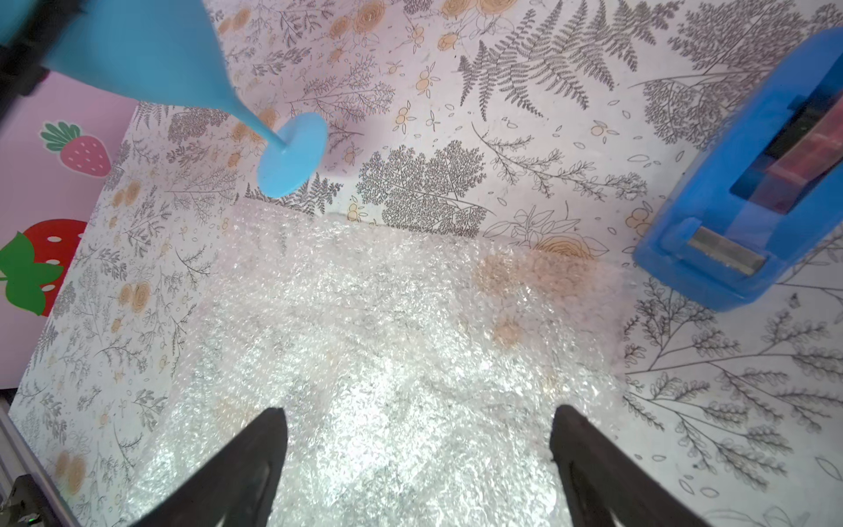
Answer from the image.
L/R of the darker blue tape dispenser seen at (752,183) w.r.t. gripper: right
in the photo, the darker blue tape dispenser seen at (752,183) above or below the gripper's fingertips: above
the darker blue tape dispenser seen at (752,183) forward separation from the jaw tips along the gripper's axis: 3.2 inches
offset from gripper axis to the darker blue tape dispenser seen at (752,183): 6.3 inches right, 2.2 inches up
